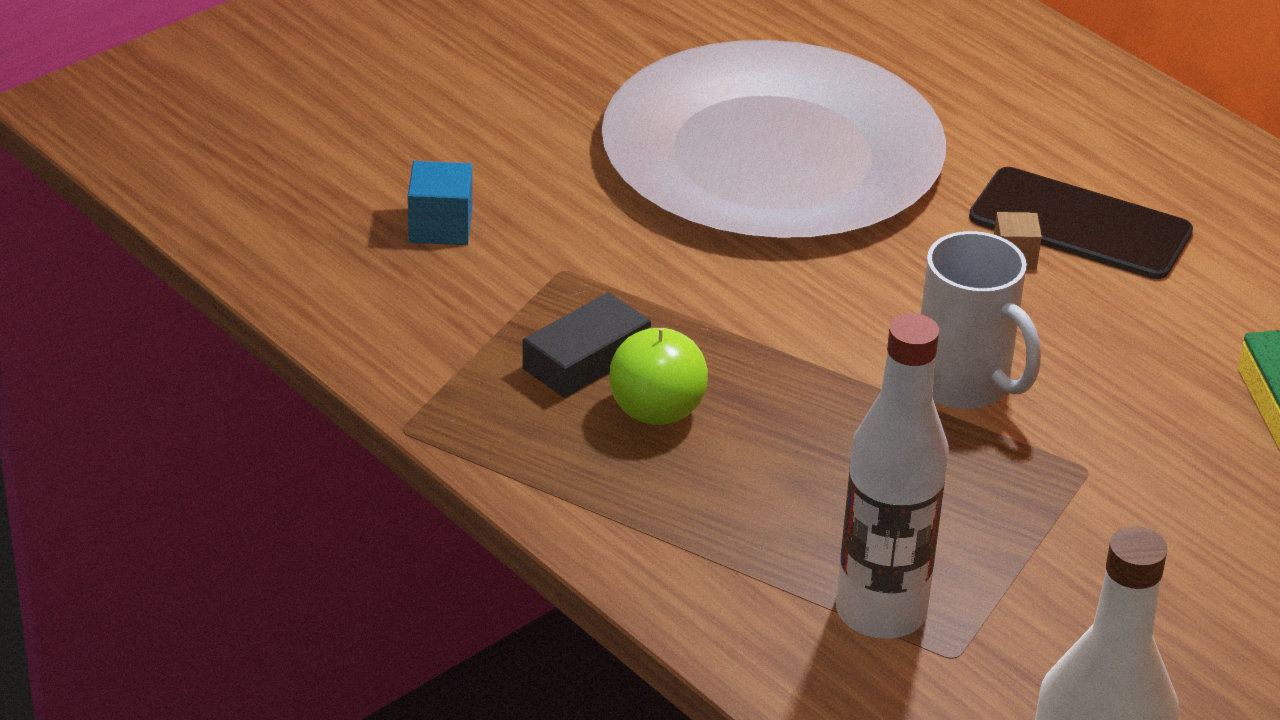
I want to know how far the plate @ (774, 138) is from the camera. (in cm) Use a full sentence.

Along the camera's viewing axis, the plate @ (774, 138) is 238 cm out.

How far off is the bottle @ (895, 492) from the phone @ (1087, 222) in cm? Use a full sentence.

The Euclidean distance from the phone @ (1087, 222) to the bottle @ (895, 492) measures 50 cm.

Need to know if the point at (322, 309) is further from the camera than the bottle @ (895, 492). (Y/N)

Y

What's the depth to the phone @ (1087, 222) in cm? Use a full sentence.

The estimated depth of the phone @ (1087, 222) from the camera is 230 cm.

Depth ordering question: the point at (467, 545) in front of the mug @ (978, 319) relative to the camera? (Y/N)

N

